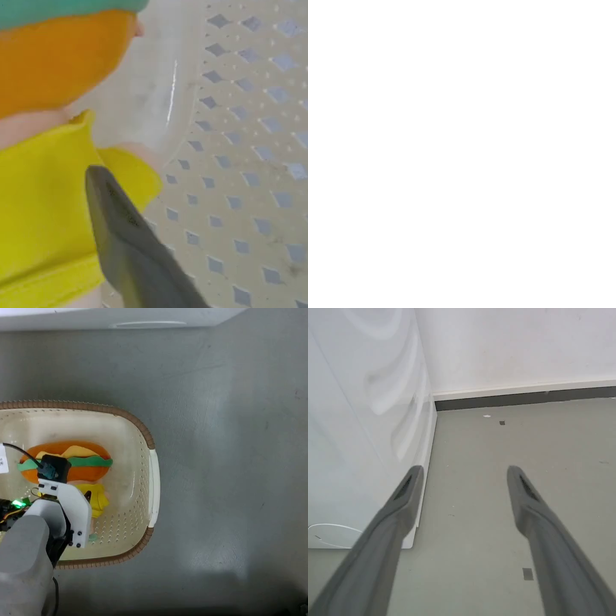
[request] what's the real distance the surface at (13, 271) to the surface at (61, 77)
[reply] 62 mm
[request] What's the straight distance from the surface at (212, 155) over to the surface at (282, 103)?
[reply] 42 mm
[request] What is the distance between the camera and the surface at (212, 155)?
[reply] 202 mm
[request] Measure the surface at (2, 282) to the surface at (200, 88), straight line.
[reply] 137 mm
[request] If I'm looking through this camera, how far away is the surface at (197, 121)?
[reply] 208 mm
